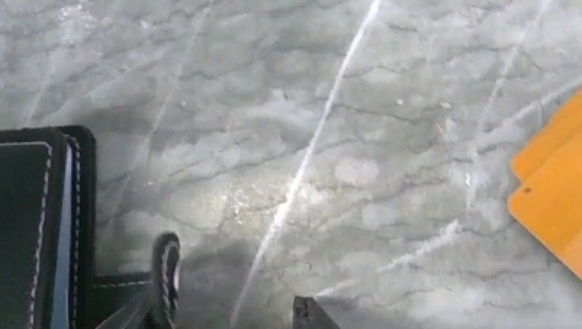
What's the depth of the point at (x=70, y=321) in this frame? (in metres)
~0.149 metres.
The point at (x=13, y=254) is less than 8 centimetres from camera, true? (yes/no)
No.
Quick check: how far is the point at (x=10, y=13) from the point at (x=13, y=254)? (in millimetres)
~71 millimetres.
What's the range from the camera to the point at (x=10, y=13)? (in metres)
~0.177 metres.
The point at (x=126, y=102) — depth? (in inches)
~6.6 inches.
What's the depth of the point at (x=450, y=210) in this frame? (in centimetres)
~14.8 centimetres.
